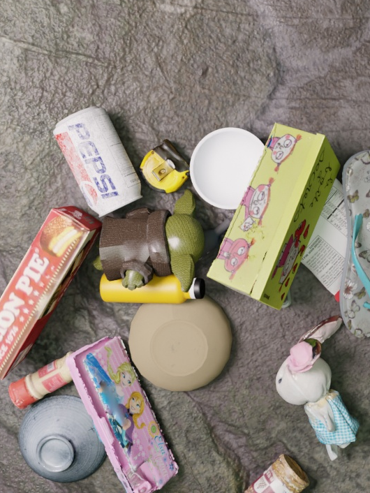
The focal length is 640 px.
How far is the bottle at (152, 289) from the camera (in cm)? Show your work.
Endpoints: (99, 289), (205, 289)
Real span ~ 14.7 cm
Span in the image = 205 - 99 = 106 px
Distance = focal length * real span / span in the image = 640 * 14.7 / 106 = 88.8 cm
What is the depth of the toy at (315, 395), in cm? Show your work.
Endpoints: (314, 327), (335, 459)
Real span ~ 19.2 cm
Span in the image = sqrt((335 - 314)**2 + (459 - 327)**2) = 134 px
Distance = focal length * real span / span in the image = 640 * 19.2 / 134 = 91.7 cm
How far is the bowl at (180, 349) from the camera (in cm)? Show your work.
Endpoints: (128, 343), (232, 343)
Real span ~ 14.9 cm
Span in the image = 232 - 128 = 104 px
Distance = focal length * real span / span in the image = 640 * 14.9 / 104 = 91.7 cm
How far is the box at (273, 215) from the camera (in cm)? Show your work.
Endpoints: (315, 133), (243, 294)
Real span ~ 23.0 cm
Span in the image = sqrt((315 - 243)**2 + (294 - 133)**2) = 176 px
Distance = focal length * real span / span in the image = 640 * 23.0 / 176 = 83.6 cm
